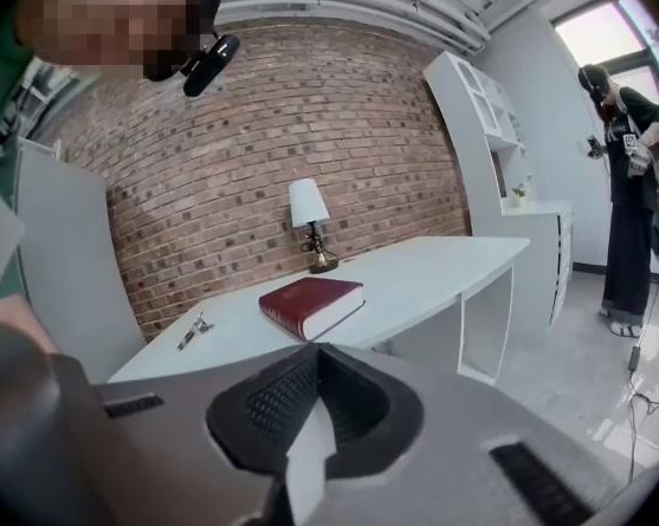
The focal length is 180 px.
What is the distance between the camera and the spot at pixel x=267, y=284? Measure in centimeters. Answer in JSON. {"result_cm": 75.8}
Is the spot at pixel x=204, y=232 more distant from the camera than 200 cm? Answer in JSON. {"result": false}
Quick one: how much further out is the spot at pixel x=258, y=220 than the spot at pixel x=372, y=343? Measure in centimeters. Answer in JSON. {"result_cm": 48.9}
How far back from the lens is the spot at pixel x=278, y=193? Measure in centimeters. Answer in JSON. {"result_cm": 77.3}
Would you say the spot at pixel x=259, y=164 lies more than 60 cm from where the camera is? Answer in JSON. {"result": true}
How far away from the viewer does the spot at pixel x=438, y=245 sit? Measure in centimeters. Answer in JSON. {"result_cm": 68.5}
